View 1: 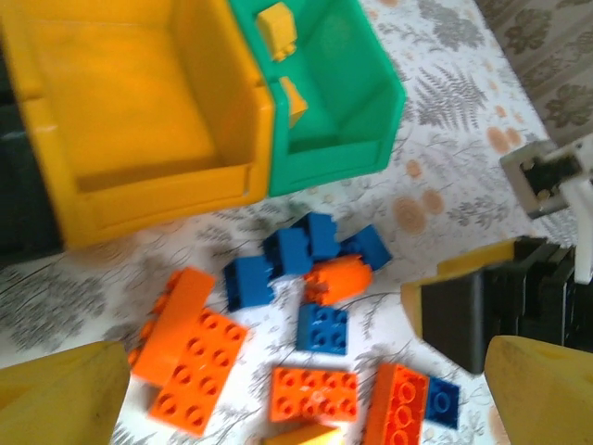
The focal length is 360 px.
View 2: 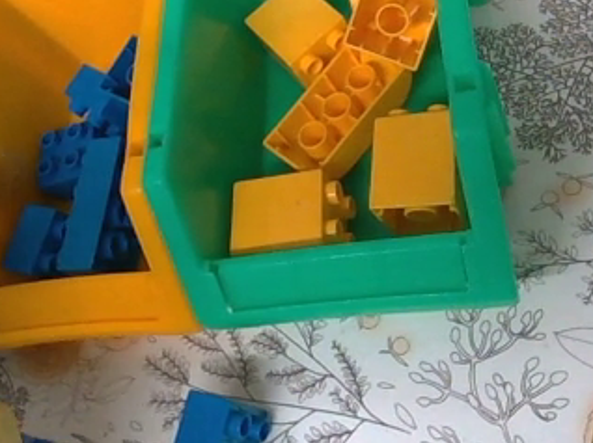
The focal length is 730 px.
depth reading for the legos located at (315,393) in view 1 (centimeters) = 23.8
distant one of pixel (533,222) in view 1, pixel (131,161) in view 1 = pixel (533,222) in view 1
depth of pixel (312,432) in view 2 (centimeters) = 28.7
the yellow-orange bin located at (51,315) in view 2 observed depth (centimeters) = 31.1
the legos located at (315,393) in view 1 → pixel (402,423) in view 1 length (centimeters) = 6.8
